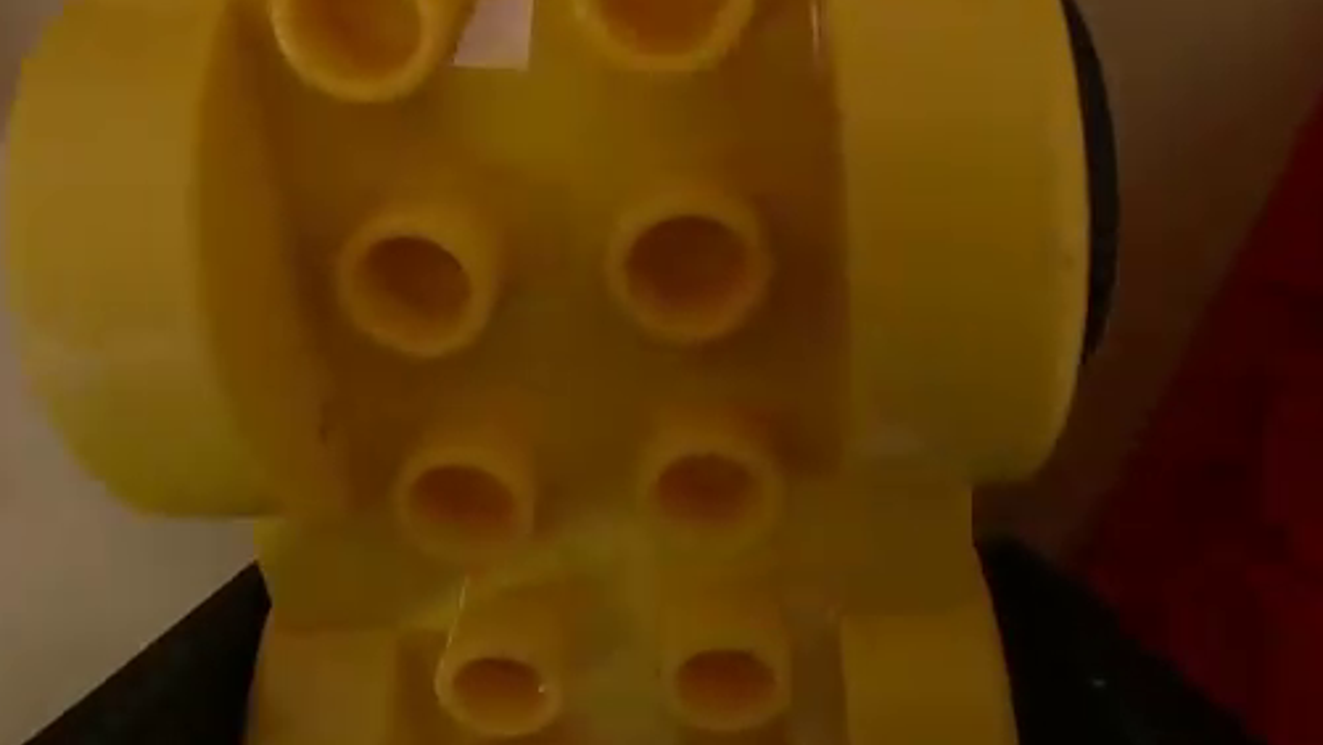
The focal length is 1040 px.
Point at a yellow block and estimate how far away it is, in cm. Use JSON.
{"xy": [547, 159], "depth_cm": 6.0}
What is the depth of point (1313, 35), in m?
0.077
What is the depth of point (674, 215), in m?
0.060
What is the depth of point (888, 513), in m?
0.068
